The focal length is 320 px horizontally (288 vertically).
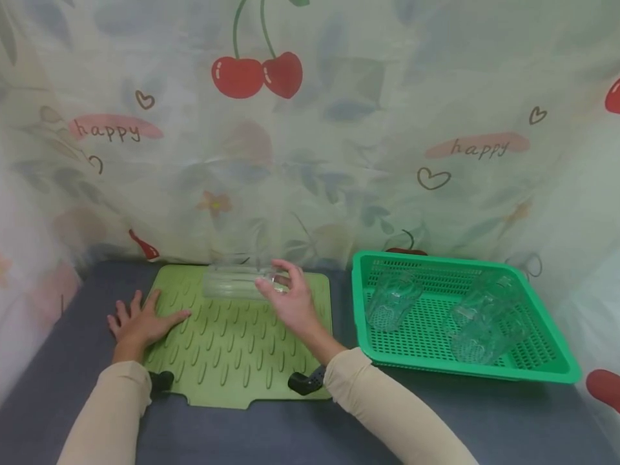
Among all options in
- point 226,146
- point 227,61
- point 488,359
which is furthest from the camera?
point 488,359

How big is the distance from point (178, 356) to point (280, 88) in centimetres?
55.3

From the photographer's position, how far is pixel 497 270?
2.361ft

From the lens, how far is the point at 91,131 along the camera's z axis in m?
0.50

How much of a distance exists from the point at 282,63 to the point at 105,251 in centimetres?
64.1

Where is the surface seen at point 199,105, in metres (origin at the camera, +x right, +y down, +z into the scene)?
(-0.174, -0.222, 0.493)

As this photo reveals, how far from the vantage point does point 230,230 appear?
695mm

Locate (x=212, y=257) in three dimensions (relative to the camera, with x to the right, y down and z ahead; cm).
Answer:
(-23.5, 6.7, 75.7)

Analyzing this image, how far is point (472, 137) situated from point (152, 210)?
0.60 m

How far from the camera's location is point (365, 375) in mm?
439

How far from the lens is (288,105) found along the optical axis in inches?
19.88

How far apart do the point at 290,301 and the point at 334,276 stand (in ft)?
1.09

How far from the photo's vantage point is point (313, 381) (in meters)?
0.46

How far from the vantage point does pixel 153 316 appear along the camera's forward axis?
61.3 centimetres

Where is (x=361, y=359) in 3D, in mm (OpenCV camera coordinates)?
(71, 199, 462)

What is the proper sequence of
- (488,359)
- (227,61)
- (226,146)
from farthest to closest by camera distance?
(488,359), (226,146), (227,61)

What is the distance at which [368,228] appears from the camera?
0.71 meters

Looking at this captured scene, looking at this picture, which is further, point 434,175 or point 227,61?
point 434,175

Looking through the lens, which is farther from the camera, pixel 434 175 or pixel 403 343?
pixel 403 343

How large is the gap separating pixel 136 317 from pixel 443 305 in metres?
0.64

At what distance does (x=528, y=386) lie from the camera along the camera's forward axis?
2.071 ft

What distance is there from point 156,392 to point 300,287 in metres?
0.32

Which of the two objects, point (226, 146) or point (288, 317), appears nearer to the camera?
point (288, 317)
